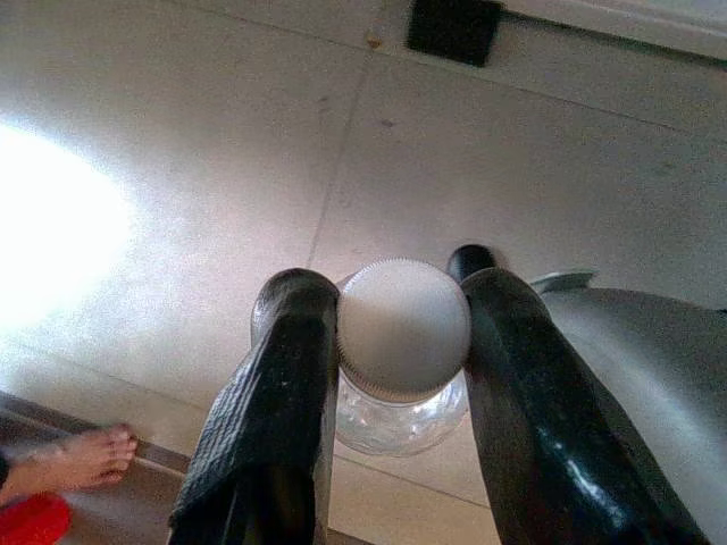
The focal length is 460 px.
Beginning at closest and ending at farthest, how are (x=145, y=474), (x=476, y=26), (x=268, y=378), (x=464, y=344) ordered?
(x=268, y=378) < (x=464, y=344) < (x=476, y=26) < (x=145, y=474)

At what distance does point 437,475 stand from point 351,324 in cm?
65.0

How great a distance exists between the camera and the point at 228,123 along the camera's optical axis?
672mm

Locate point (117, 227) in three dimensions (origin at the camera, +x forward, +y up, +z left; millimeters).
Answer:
(706, 65, 388)

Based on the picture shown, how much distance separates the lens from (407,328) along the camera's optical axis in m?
0.089

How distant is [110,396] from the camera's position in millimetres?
727

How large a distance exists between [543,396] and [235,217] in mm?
661

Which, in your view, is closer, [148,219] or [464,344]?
[464,344]

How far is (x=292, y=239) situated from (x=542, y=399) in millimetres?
624

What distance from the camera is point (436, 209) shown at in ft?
2.093

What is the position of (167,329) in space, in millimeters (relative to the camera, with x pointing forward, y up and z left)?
(705, -93, 309)

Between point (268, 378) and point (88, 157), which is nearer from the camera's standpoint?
point (268, 378)

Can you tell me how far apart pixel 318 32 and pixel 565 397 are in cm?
69.2

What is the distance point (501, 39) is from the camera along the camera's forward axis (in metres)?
0.610

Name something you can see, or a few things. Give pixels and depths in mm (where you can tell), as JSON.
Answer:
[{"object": "clear glass jar", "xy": [400, 392]}, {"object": "white ribbed lid", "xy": [403, 324], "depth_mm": 89}]

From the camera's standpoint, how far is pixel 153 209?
69.5 cm

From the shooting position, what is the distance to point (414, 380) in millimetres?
86

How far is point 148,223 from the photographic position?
2.291ft
